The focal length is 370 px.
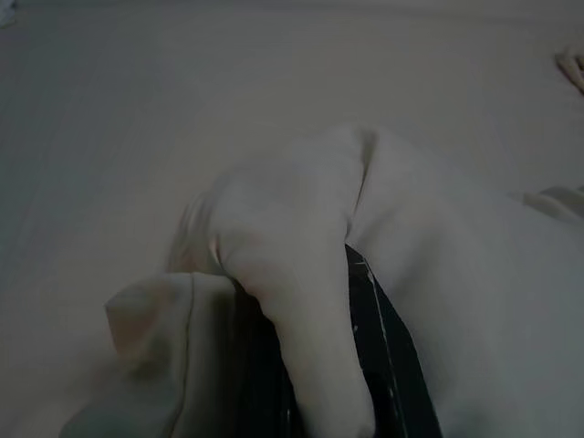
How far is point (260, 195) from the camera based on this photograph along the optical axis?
10.1 cm

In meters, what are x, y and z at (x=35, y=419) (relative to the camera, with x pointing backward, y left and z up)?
(-0.294, 0.209, -0.161)

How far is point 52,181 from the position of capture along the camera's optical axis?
1.460ft

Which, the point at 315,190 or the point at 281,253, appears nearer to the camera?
the point at 281,253

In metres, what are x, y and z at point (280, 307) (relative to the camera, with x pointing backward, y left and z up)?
(-0.065, 0.003, -0.016)

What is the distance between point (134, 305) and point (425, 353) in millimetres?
66

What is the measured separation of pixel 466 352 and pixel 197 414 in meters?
0.058

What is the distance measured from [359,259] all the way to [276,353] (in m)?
0.026

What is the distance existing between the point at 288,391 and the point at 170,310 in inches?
1.33

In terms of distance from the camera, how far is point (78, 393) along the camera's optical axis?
0.305m

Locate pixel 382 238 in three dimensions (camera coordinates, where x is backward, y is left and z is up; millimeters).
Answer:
(-105, -24, -6)

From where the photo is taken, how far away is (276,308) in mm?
65

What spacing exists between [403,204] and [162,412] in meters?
0.084

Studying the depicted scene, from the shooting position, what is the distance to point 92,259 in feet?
1.245

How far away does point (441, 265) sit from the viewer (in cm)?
10.4

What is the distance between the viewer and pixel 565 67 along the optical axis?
75.6 cm

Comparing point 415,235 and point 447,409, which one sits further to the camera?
point 415,235

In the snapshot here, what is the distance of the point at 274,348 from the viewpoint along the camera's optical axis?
68mm

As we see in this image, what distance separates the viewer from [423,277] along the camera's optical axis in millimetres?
101

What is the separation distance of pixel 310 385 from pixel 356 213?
54 millimetres
